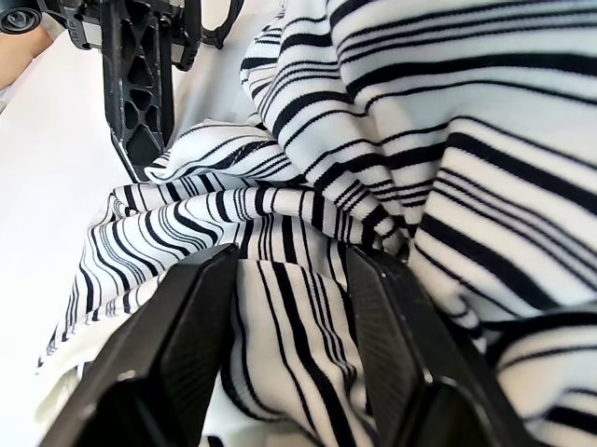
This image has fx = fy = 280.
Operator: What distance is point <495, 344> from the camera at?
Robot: about 6.2 centimetres
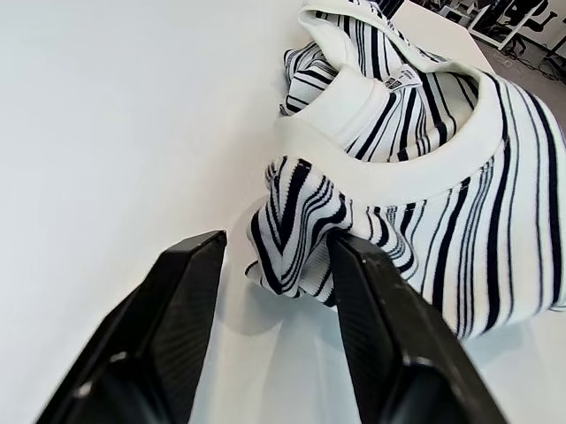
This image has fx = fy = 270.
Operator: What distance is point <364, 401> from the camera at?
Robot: about 6.4 centimetres
